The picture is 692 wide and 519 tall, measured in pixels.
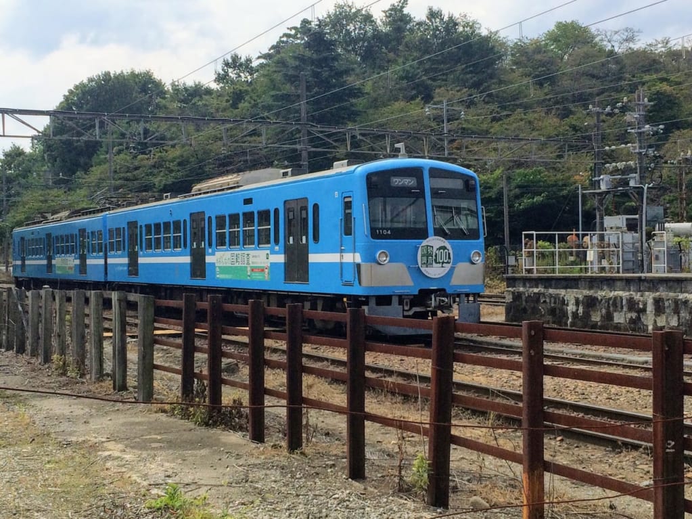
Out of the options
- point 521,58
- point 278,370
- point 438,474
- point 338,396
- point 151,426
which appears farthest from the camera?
point 521,58

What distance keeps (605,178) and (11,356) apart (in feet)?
66.5

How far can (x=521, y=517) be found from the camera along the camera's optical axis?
216 inches

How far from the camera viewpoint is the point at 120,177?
5616cm

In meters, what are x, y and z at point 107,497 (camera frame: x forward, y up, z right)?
(5.82, -1.61, -1.61)

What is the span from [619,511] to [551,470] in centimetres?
127

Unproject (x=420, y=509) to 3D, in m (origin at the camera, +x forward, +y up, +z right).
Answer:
(5.66, -1.64, 0.49)

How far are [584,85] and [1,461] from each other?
63.5 metres

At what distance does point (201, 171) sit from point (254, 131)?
6.73 metres

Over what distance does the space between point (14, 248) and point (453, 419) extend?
3397 cm

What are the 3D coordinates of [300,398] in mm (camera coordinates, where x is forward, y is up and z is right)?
(7215, -1167, -385)

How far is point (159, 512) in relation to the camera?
550 cm

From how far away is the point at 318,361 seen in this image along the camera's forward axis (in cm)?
1352

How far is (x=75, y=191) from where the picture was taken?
7320 centimetres

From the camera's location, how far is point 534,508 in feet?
16.9

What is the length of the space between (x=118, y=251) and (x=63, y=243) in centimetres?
657

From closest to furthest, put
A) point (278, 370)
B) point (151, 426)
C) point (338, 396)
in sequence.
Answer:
point (151, 426), point (338, 396), point (278, 370)

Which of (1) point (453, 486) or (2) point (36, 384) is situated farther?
(2) point (36, 384)

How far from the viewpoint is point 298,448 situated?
7188mm

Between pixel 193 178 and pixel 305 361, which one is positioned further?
pixel 193 178

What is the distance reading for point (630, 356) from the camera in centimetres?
1334

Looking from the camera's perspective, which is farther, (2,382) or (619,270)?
(619,270)

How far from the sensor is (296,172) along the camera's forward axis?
1798 cm
